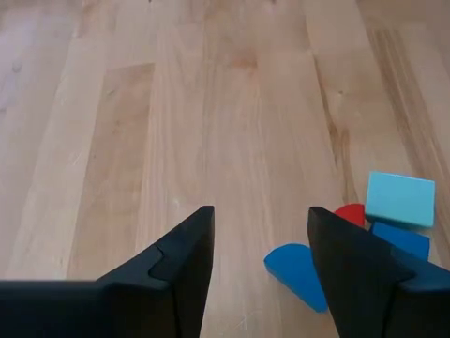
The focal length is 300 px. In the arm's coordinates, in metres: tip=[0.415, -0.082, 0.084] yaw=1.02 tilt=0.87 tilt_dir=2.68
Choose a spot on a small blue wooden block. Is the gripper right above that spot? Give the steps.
Small blue wooden block: pixel (406, 239)
Where the gripper would land: (266, 266)
Error right in the image: about 0.075 m
Error up in the image: about 0.010 m
Image right, in the arm's axes = (cos(yaw), sin(yaw)) = (cos(1.02), sin(1.02)) = (0.523, 0.852)
Image up, in the arm's axes = (-sin(yaw), cos(yaw)) = (-0.852, 0.523)
Move = error right * image right + error up * image up = 0.075 * (0.523, 0.852) + 0.010 * (-0.852, 0.523) = (0.031, 0.069) m
Goal = tip + move = (0.415, -0.082) + (0.031, 0.069) = (0.446, -0.013) m
Distance to move = sqrt(0.031^2 + 0.069^2) = 0.076 m
Lined up (within 0.02 m)? 0.076 >= 0.02, so no
